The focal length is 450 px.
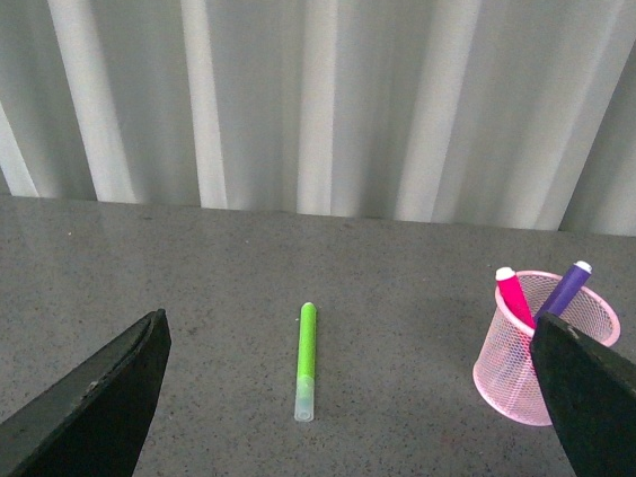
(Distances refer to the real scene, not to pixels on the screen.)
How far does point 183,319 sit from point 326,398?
173 mm

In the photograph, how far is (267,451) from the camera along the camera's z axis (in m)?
0.345

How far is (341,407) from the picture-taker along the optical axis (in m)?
0.385

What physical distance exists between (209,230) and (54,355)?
0.254 metres

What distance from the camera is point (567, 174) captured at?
2.030ft

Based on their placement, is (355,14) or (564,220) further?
(564,220)

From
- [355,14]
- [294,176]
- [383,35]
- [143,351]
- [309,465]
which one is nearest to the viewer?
[143,351]

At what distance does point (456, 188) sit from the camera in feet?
2.133

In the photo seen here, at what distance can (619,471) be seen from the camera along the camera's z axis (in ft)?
0.254

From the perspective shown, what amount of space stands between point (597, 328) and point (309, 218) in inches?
15.43

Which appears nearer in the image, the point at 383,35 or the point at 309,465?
the point at 309,465

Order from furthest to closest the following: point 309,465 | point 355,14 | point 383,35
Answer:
point 383,35, point 355,14, point 309,465

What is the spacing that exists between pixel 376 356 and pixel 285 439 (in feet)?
0.403

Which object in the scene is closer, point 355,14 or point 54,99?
point 355,14

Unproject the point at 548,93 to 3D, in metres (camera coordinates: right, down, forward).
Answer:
(0.295, -0.186, 0.579)

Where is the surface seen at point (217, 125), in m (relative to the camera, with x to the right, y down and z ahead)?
(-0.132, -0.148, 0.584)

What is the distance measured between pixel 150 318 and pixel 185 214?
22.75 inches

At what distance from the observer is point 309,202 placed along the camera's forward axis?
0.660 m

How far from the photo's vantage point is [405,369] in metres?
0.425

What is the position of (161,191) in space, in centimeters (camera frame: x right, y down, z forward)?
(-24.6, -7.5, 70.1)

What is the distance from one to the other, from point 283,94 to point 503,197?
36.0 centimetres

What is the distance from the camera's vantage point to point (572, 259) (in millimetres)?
604

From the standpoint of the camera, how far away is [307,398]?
37.6 centimetres
